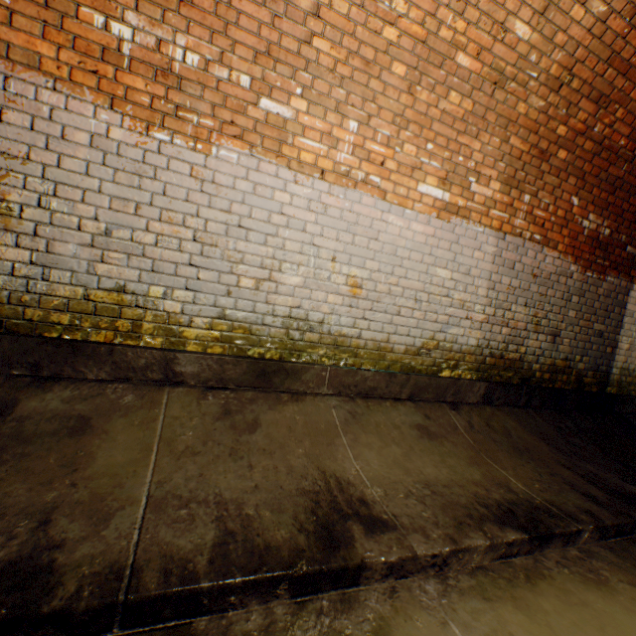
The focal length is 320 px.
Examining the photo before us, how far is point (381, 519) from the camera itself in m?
1.71

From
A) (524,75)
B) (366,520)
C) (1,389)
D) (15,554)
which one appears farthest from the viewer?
(524,75)

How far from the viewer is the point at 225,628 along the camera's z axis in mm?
1150

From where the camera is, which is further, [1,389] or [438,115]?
[438,115]

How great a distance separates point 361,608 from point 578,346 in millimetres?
4395

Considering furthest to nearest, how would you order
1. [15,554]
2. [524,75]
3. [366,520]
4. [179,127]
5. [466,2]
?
1. [524,75]
2. [466,2]
3. [179,127]
4. [366,520]
5. [15,554]

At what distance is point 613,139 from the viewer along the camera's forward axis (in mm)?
3621

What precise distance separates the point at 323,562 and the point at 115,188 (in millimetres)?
2547

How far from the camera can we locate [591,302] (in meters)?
4.17

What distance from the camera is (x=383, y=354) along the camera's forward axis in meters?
3.10

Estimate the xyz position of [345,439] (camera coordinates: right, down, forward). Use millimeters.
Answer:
(203, 902, 2357)

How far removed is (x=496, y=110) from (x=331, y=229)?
2.08 metres

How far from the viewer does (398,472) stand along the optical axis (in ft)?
7.16

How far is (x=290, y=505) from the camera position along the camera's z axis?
1.68 meters

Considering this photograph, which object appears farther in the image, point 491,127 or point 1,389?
point 491,127

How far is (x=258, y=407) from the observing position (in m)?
2.35

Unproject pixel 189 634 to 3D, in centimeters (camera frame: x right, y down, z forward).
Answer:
(-45, 111, 111)

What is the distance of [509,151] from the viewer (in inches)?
130

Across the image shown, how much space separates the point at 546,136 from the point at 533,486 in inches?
135

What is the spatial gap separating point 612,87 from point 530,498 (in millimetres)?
4088

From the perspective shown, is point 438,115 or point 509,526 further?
point 438,115

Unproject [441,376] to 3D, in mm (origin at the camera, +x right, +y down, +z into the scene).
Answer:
(1312, 617, 3373)

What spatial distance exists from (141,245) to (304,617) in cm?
232
